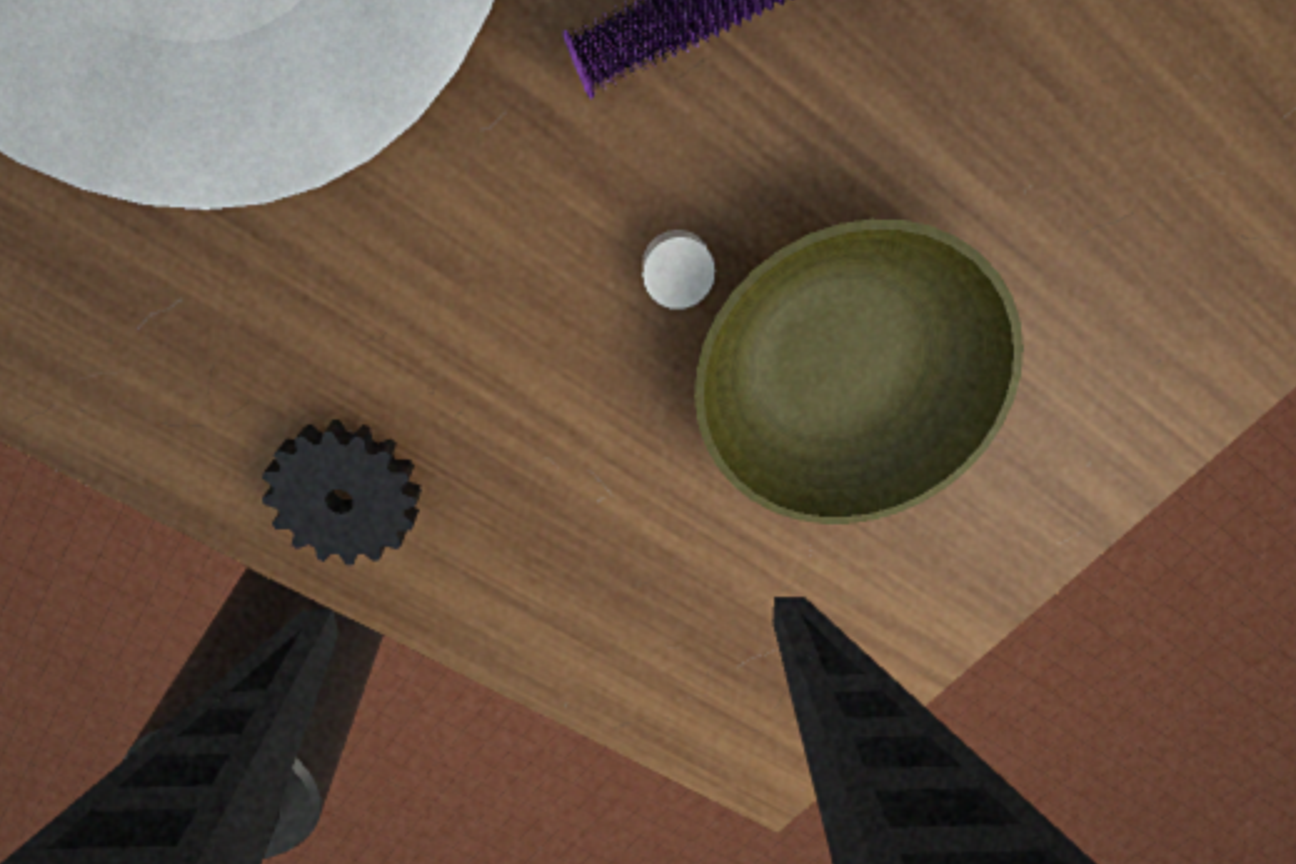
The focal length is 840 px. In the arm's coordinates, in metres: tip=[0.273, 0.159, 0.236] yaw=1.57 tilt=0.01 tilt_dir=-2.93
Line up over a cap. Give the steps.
Cap: at (677, 268)
Where the gripper would land: (579, 275)
Error right in the image ≈ 0.033 m
Error up in the image ≈ 0.004 m
Image right, in the arm's axes = (cos(yaw), sin(yaw)) = (cos(1.57), sin(1.57)) = (0.001, 1.000)
Image up, in the arm's axes = (-sin(yaw), cos(yaw)) = (-1.000, 0.001)
Move = error right * image right + error up * image up = 0.033 * (0.001, 1.000) + 0.004 * (-1.000, 0.001) = (-0.004, 0.033) m
Goal = tip + move = (0.273, 0.159) + (-0.004, 0.033) = (0.269, 0.192) m
Distance to move = sqrt((-0.004)^2 + 0.033^2) = 0.033 m
Lined up before moving (within 0.02 m)? 0.033 >= 0.02, so no
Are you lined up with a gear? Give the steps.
Gear: at (350, 470)
Where the gripper would land: (579, 275)
Error right in the image ≈ -0.087 m
Error up in the image ≈ -0.067 m
Image right, in the arm's axes = (cos(yaw), sin(yaw)) = (cos(1.57), sin(1.57)) = (0.001, 1.000)
Image up, in the arm's axes = (-sin(yaw), cos(yaw)) = (-1.000, 0.001)
Move = error right * image right + error up * image up = -0.087 * (0.001, 1.000) + (-0.067) * (-1.000, 0.001) = (0.067, -0.087) m
Goal = tip + move = (0.273, 0.159) + (0.067, -0.087) = (0.340, 0.072) m
Distance to move = sqrt(0.067^2 + (-0.087)^2) = 0.110 m
Lined up (within 0.02 m)? 0.110 >= 0.02, so no
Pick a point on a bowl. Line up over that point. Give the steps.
Bowl: at (860, 370)
Where the gripper would land: (579, 275)
Error right in the image ≈ 0.099 m
Error up in the image ≈ -0.036 m
Image right, in the arm's axes = (cos(yaw), sin(yaw)) = (cos(1.57), sin(1.57)) = (0.001, 1.000)
Image up, in the arm's axes = (-sin(yaw), cos(yaw)) = (-1.000, 0.001)
Move = error right * image right + error up * image up = 0.099 * (0.001, 1.000) + (-0.036) * (-1.000, 0.001) = (0.036, 0.099) m
Goal = tip + move = (0.273, 0.159) + (0.036, 0.099) = (0.309, 0.258) m
Distance to move = sqrt(0.036^2 + 0.099^2) = 0.105 m
Lined up before moving (within 0.02 m)? 0.105 >= 0.02, so no
